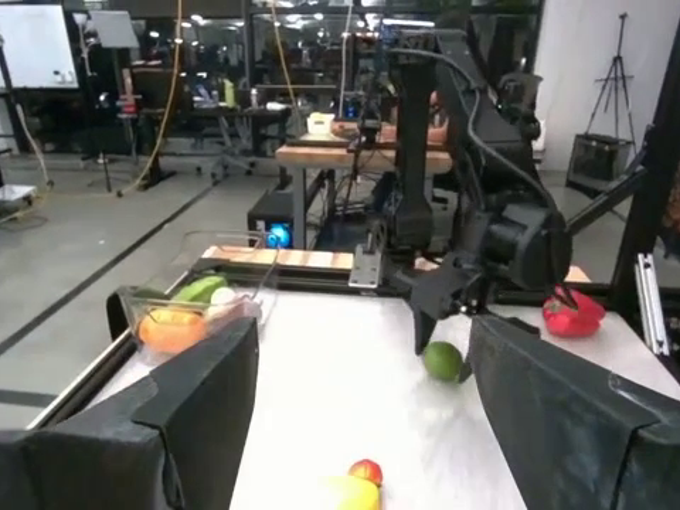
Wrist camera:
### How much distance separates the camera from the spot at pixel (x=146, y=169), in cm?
438.9 centimeters

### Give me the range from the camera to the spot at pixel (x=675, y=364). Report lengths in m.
0.637 meters

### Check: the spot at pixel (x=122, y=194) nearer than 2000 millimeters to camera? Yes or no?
no

